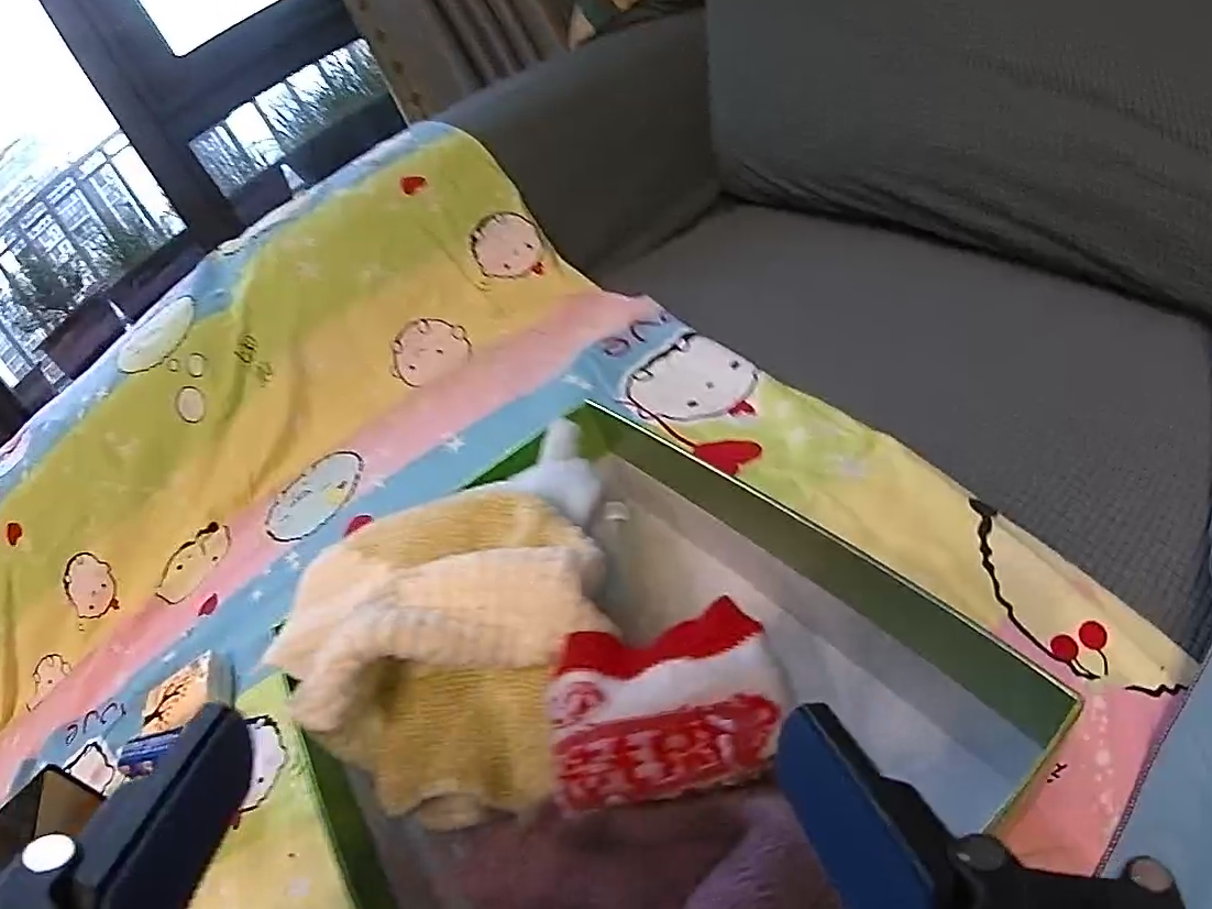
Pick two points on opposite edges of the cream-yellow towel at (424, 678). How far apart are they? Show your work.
Real span ~ 12.4 cm
Opposite edges: (380, 801), (493, 490)
Span in pixels = sqrt((493 - 380)**2 + (801 - 490)**2) = 331 px
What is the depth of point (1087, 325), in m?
0.319
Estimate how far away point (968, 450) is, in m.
0.303
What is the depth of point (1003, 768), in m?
0.179
